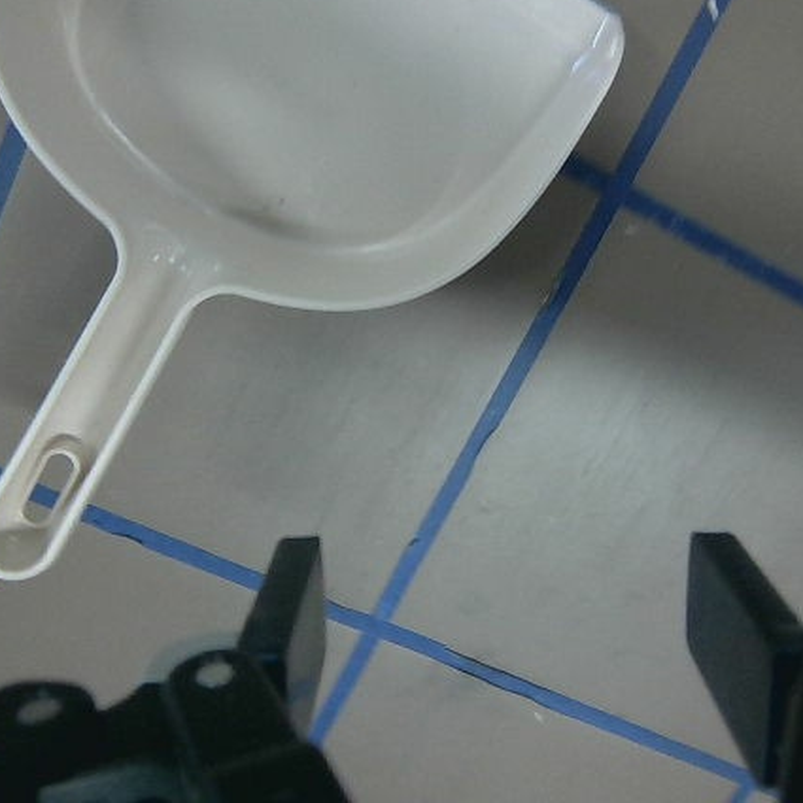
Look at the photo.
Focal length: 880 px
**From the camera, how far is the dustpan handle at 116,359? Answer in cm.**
The camera is separated from the dustpan handle at 116,359 by 31.9 centimetres.

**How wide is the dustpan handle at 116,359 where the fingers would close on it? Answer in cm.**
The true width of the dustpan handle at 116,359 is 2.9 centimetres.

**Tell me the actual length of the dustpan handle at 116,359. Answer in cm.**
Based on the photo, the length of the dustpan handle at 116,359 is estimated at 13.3 centimetres.

